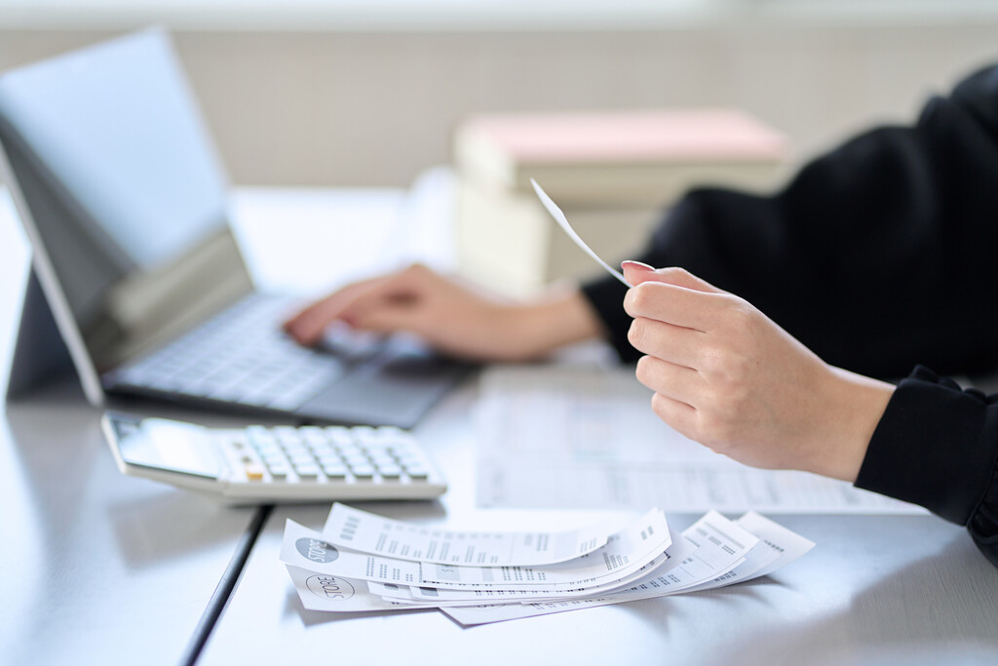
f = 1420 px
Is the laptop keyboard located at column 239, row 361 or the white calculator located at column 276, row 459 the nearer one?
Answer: The white calculator.
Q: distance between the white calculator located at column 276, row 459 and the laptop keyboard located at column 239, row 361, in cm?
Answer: 12.7 cm.
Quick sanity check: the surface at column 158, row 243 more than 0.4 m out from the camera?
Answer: Yep.
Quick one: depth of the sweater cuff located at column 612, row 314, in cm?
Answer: 78.4 cm.
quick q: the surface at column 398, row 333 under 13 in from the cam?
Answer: Nope.
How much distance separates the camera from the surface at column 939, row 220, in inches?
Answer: 29.8 in.
